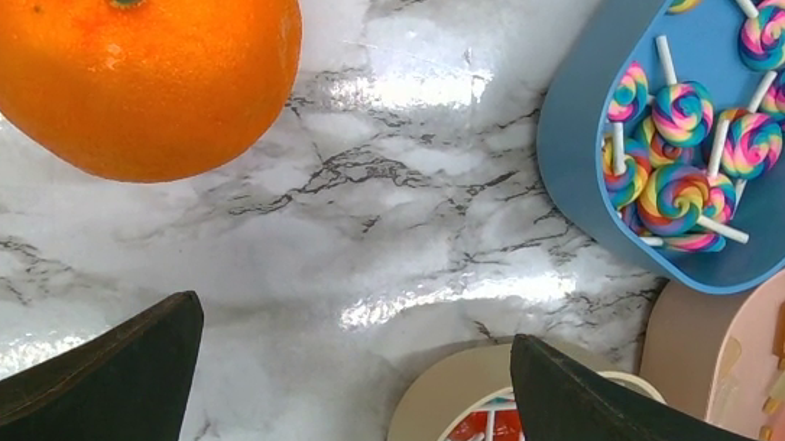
**Question:** I need the approach-axis distance from the fingertips to the blue tray at <784, 203>. (in centimetres)
**Answer:** 7.6

**Question:** Could you estimate how far the beige tray at <473, 376> is from the fingertips of the gripper (centimetres)?
**Answer:** 6.2

**Question:** fingers to the orange how far
(in centimetres)
**Answer:** 8.5

**Question:** How much left-right adjustment before the fingers are lined up with the blue tray at <784, 203> (centimetres)?
**Answer:** right 16.1

